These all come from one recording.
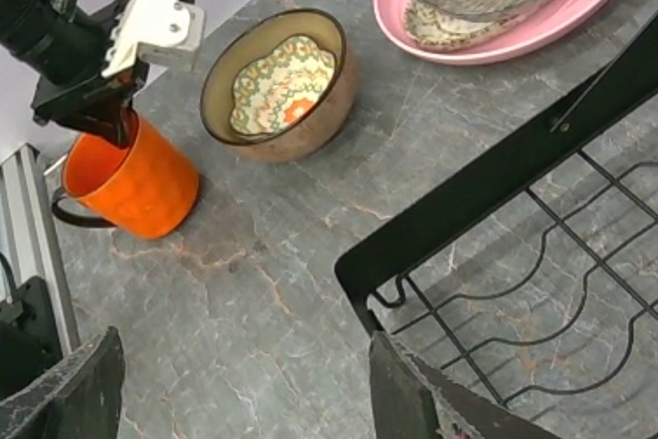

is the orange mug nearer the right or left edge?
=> Left
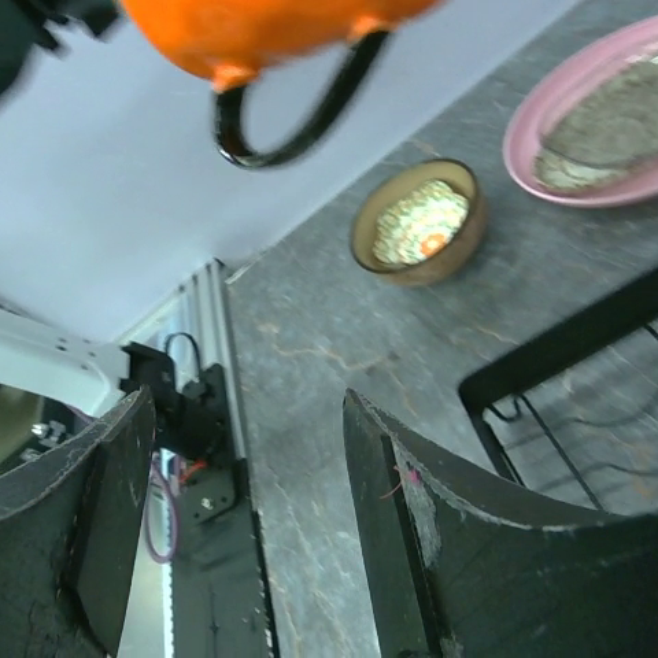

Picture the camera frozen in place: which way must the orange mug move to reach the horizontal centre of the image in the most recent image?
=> Right
